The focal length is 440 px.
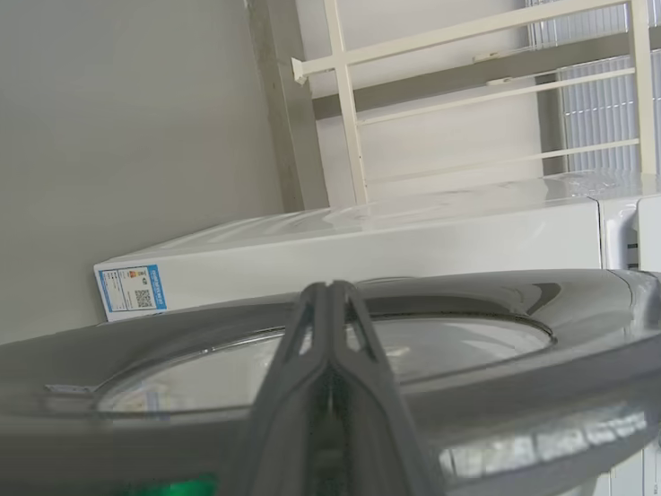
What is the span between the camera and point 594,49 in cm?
97.5

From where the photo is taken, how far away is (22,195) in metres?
0.551

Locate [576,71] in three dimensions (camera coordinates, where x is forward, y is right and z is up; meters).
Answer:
(1.010, 0.593, 0.426)

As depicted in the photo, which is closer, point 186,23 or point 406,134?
point 186,23

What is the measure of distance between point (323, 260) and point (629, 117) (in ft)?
3.013

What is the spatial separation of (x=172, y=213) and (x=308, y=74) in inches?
23.06

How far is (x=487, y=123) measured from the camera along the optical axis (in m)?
1.106

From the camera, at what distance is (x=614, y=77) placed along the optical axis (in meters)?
0.982

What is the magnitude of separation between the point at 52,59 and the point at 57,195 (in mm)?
192

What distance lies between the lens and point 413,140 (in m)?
1.171

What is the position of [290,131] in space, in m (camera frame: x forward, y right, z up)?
(1.147, -0.110, 0.309)

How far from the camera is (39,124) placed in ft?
1.888

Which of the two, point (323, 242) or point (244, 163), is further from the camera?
point (244, 163)

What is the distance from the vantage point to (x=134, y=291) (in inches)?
24.92

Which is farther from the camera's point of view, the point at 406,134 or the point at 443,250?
the point at 406,134

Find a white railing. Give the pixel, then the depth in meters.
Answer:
(485, 20), 0.954 meters

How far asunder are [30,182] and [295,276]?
0.365 m

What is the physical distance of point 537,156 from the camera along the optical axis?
3.549 feet
